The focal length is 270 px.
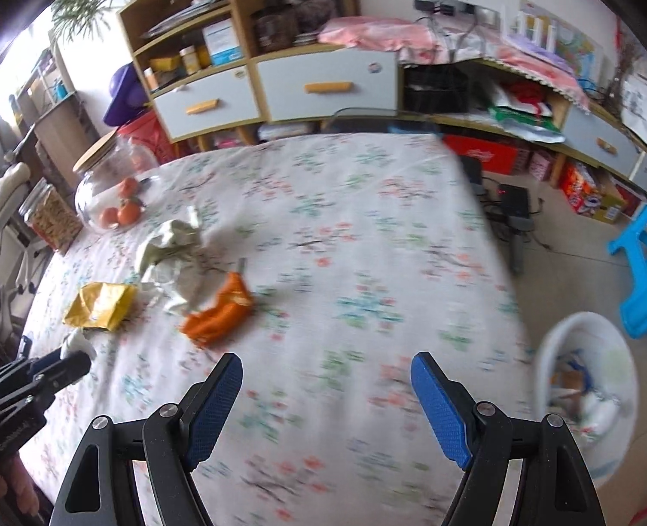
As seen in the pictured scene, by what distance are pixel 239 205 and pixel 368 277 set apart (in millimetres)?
171

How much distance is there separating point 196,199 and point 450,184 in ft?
1.011

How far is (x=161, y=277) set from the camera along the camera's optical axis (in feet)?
0.685

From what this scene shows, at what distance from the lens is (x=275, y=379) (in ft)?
0.564

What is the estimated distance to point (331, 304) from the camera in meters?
0.201

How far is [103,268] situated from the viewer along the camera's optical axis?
266mm

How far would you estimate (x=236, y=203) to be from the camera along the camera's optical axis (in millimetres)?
289

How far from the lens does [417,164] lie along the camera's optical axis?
28.9 centimetres

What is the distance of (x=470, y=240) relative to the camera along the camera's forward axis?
0.715 ft

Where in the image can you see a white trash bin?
(587, 392)

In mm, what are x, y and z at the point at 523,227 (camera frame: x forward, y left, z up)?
(491, -468, 96)

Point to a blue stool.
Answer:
[646, 277]

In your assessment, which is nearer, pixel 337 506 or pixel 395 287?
pixel 337 506

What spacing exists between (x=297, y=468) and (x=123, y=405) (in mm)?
170

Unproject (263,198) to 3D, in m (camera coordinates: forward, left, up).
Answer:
(0.287, 0.067, 0.073)

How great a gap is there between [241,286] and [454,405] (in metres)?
0.168

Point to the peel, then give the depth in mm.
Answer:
[218, 313], 194 mm

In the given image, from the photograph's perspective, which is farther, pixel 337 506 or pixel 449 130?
pixel 449 130

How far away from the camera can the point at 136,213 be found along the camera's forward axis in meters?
0.300

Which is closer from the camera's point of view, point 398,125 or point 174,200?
point 174,200
